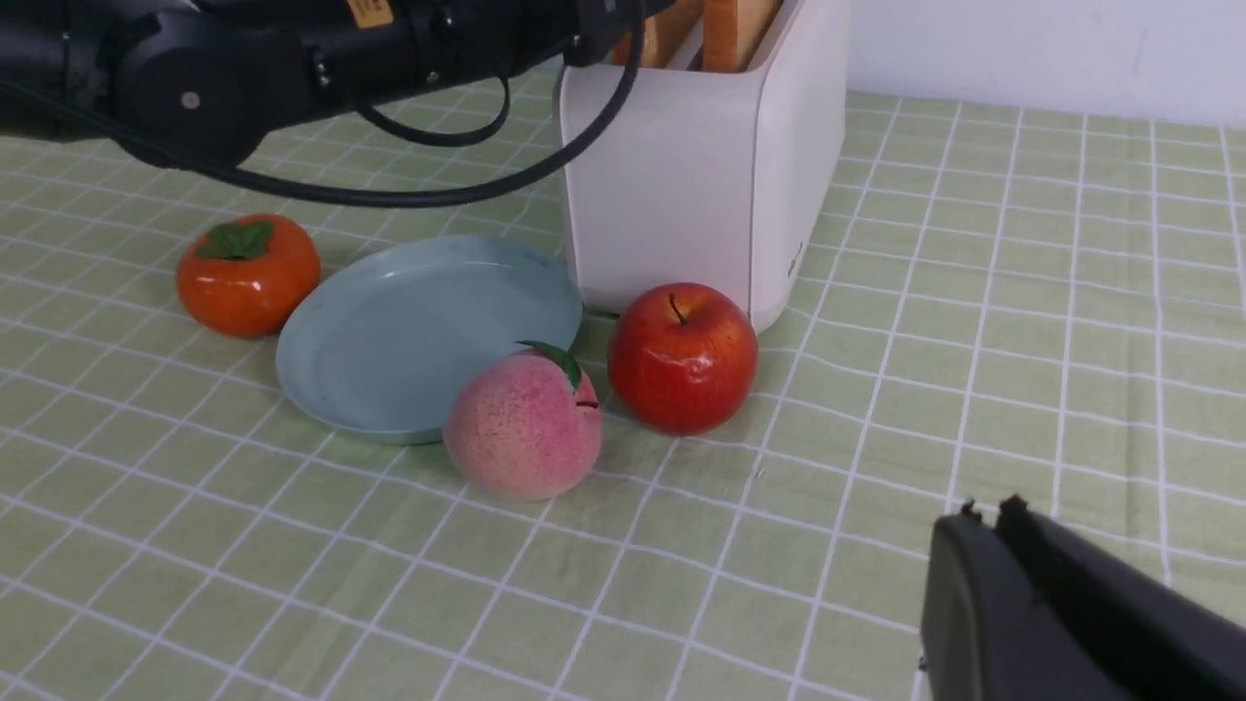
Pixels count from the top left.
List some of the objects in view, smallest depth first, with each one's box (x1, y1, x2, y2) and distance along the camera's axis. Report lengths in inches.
pink peach: [442, 350, 602, 500]; 16.5 in
red apple: [607, 282, 758, 436]; 17.3 in
white basket: [554, 0, 849, 332]; 17.6 in
orange persimmon: [175, 213, 321, 338]; 21.7 in
blue-gray plate: [276, 236, 583, 445]; 22.1 in

